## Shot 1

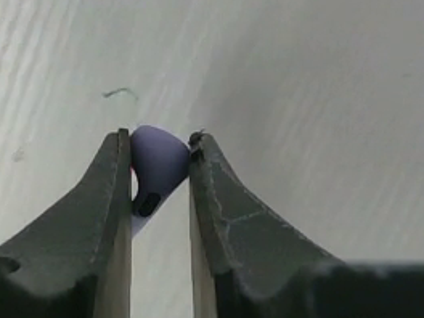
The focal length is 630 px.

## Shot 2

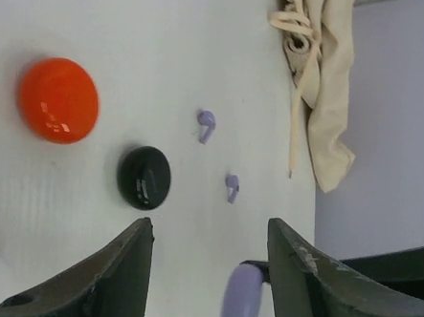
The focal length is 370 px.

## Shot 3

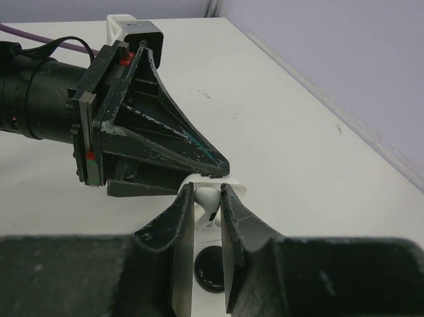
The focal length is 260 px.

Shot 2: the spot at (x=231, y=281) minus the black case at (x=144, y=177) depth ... -4 centimeters
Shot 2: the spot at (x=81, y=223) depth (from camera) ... 24 centimeters
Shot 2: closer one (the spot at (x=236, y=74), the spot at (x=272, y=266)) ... the spot at (x=272, y=266)
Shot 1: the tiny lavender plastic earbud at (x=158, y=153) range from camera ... 14 centimeters
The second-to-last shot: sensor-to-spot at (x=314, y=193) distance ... 80 centimeters
